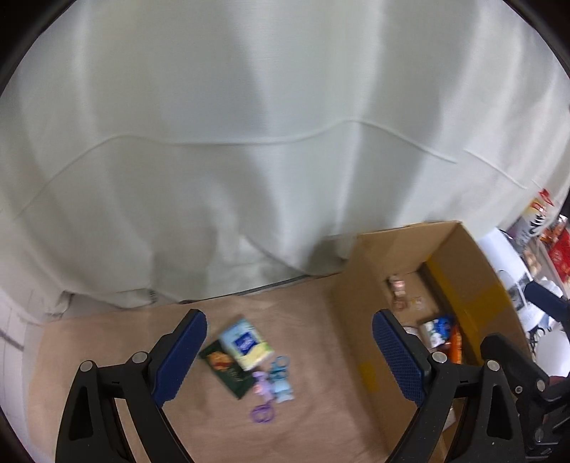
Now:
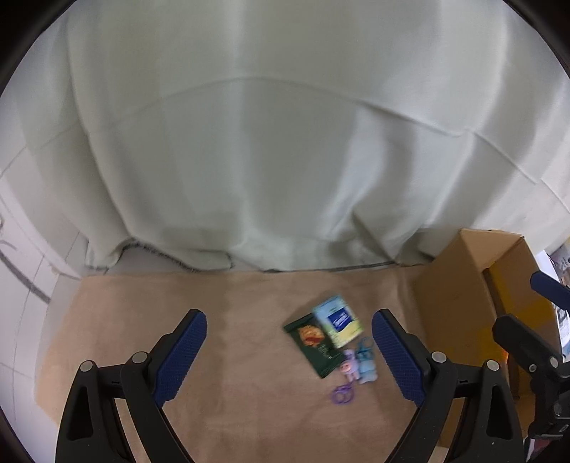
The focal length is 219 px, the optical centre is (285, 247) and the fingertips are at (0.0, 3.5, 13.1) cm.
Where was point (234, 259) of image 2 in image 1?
[156, 294]
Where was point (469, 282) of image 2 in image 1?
[374, 292]
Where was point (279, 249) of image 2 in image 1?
[189, 281]
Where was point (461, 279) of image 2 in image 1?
[368, 287]
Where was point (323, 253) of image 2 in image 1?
[231, 278]
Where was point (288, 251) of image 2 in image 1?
[196, 281]
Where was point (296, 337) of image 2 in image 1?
[208, 363]
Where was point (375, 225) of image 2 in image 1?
[269, 245]
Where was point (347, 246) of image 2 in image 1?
[253, 268]
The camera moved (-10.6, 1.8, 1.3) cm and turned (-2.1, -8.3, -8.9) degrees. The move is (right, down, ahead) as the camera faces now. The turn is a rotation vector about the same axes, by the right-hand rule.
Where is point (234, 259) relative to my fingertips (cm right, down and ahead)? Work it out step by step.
Same point in image 1: (156, 294)
Lens distortion: too large to triangulate
Depth ≈ 33.5 cm
Right of the camera = (x − centre x) × depth ÷ focal length = (234 − 285) × 33.5 ÷ 219 = -7.8 cm
Down from the camera = (y − centre y) × depth ÷ focal length = (259 − 247) × 33.5 ÷ 219 = 1.8 cm
From the fingertips = (right, down, depth) − fingertips = (-7.8, 1.8, 33.5) − (0.0, 3.5, 13.1) = (-7.8, -1.7, 20.4) cm
Between the fingers? no
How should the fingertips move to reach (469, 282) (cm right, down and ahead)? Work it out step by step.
Same point in image 1: (374, 292)
Lens distortion: too large to triangulate
Depth ≈ 21.7 cm
Right of the camera ≈ 25.0 cm
Down from the camera ≈ 4.8 cm
From the fingertips = (right, down, depth) − fingertips = (25.0, 4.8, 21.7) − (0.0, 3.5, 13.1) = (25.0, 1.3, 8.6) cm
Between the fingers? no
